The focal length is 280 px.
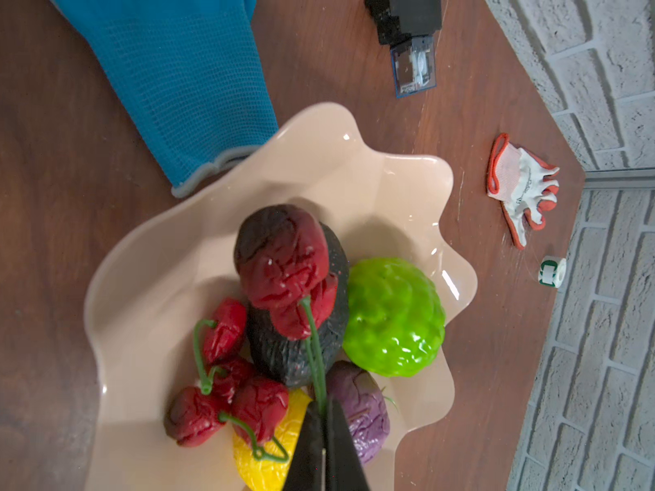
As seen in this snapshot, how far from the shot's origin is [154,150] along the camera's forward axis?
0.129 metres

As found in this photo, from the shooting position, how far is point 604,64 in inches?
16.05

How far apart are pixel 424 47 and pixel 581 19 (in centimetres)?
29.2

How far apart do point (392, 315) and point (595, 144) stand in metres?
0.690

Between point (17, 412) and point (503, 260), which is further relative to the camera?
point (503, 260)

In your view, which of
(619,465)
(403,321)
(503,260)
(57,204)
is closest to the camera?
(57,204)

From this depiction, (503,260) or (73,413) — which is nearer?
(73,413)

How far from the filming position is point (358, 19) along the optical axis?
0.206 meters

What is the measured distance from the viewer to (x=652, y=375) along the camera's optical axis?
55.1 cm

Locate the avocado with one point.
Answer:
(300,348)

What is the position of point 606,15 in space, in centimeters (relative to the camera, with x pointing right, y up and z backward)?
(33.5, 25.8, -34.3)

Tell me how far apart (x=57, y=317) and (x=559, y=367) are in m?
0.906

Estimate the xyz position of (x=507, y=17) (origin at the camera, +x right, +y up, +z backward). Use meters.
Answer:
(0.211, 0.249, -0.333)

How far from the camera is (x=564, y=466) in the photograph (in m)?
0.622

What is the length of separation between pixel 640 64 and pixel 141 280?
0.634 m

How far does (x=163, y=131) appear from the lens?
128 mm

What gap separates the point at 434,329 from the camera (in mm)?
170

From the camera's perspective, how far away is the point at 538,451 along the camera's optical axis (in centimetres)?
66.1
